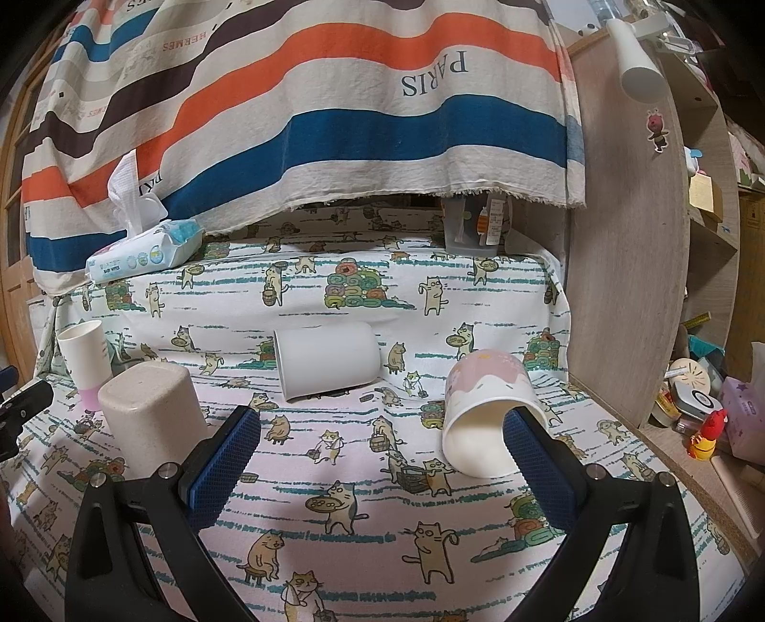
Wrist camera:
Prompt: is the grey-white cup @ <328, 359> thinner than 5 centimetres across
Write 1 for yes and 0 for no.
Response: 0

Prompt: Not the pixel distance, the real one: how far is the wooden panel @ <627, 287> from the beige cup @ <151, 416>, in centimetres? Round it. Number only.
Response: 44

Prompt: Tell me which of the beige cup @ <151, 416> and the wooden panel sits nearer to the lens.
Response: beige cup

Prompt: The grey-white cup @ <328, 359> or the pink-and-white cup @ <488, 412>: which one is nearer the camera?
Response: pink-and-white cup

